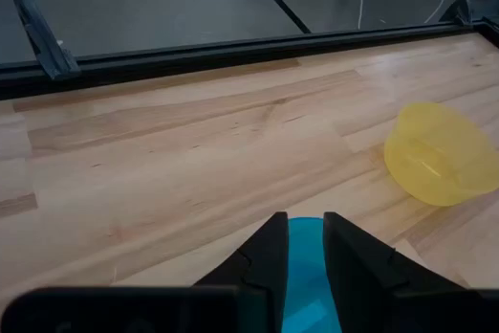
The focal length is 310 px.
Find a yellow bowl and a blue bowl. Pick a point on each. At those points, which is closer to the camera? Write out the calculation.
Yellow bowl: at (442, 157), depth ~ 36.8 cm
Blue bowl: at (310, 325), depth ~ 21.6 cm
Comparison: 21.6 < 36.8
Closer to the camera: blue bowl
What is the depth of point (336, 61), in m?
0.423
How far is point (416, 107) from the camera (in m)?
0.338
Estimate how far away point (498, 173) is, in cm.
31.5
